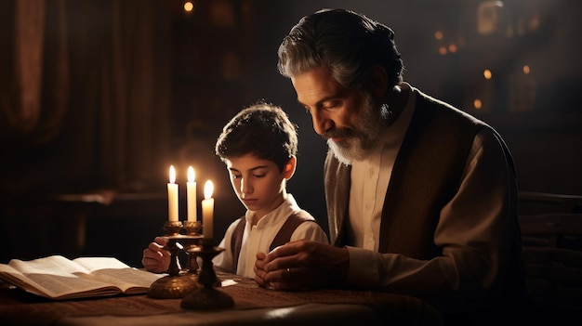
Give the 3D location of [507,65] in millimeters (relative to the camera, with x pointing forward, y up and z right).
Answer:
(6414, 798, 1767)

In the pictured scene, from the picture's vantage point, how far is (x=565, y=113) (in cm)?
582

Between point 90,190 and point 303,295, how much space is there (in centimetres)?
466

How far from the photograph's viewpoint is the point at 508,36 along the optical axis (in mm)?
6340

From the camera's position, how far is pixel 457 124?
9.63ft

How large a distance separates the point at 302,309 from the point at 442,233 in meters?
0.83

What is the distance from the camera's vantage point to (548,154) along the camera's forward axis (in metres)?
6.10

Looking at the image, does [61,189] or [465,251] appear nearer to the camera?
[465,251]

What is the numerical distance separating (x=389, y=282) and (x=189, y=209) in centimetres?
69

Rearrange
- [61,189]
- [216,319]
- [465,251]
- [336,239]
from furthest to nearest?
[61,189] > [336,239] > [465,251] > [216,319]

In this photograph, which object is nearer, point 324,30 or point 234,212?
point 324,30

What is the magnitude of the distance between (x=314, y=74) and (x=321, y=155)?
3836 mm

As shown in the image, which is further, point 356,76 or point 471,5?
point 471,5

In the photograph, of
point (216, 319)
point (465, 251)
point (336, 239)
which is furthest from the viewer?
point (336, 239)

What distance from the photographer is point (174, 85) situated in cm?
711

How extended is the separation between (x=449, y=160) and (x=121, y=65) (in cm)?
450

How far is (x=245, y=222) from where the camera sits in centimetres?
330

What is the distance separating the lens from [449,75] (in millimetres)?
6809

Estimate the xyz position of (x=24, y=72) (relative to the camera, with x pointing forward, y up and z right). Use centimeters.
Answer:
(639, 73, -217)

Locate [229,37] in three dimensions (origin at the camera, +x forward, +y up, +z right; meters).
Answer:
(7.42, 1.19, -0.58)

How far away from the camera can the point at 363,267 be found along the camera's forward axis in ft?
8.12

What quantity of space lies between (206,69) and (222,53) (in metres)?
0.23

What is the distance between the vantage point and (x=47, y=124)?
652cm
